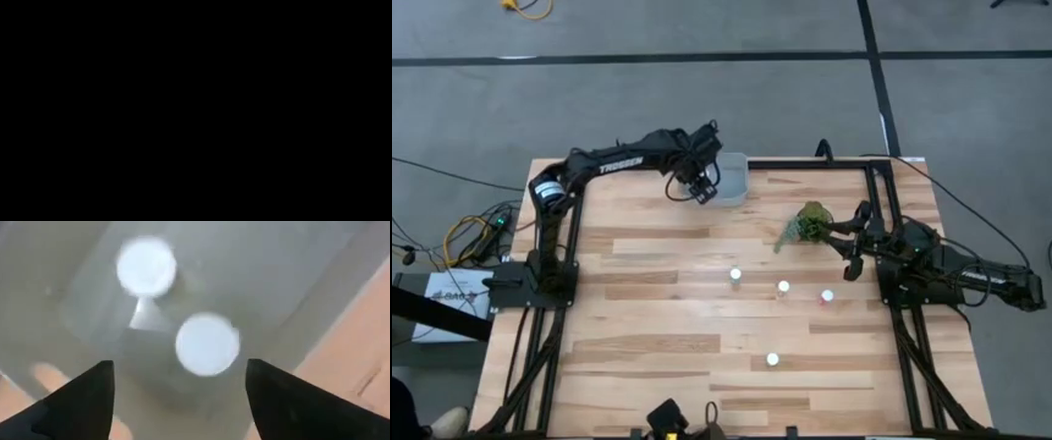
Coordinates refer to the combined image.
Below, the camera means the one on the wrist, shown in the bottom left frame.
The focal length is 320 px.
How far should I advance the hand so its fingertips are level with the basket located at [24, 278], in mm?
about 61 millimetres
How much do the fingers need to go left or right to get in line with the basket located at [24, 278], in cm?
7.6 centimetres to the left
